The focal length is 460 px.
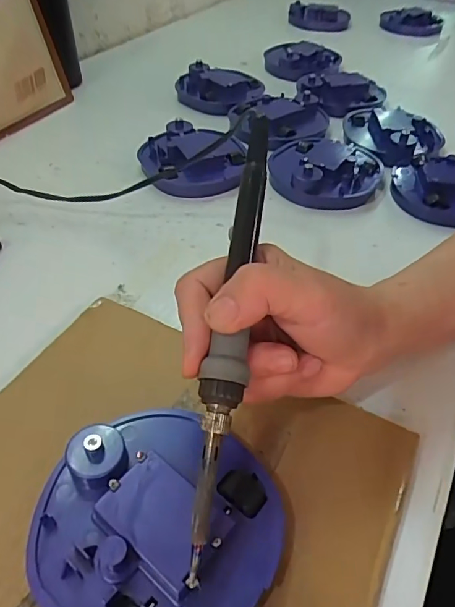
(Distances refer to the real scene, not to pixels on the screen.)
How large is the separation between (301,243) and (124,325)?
0.168m

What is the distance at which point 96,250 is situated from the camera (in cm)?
37.7

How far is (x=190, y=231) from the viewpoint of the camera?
39.8 cm

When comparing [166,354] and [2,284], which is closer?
[166,354]

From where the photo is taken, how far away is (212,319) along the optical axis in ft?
0.655

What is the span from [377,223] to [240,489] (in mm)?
286

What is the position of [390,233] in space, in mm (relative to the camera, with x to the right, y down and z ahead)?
(142, -61, 405)

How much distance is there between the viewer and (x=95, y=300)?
1.093 feet

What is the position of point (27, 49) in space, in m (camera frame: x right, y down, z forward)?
(-0.217, -0.275, 0.502)

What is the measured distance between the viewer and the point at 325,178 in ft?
1.406

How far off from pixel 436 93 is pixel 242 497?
0.860 meters

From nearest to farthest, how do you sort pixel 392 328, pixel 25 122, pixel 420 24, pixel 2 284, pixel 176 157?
pixel 392 328 < pixel 2 284 < pixel 176 157 < pixel 25 122 < pixel 420 24

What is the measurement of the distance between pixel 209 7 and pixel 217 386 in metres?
0.956

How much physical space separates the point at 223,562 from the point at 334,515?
0.210 ft

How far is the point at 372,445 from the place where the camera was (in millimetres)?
256

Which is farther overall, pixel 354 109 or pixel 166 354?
pixel 354 109

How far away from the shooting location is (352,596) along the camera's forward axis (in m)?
0.208

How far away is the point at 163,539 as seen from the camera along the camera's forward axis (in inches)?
7.70

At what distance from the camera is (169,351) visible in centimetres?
30.7

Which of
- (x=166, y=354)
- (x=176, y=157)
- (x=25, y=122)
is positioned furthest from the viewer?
(x=25, y=122)

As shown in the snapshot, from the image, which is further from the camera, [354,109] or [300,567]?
[354,109]

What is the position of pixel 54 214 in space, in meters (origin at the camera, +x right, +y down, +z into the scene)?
(-0.153, -0.079, 0.410)

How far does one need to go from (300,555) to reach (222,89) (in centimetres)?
51.0
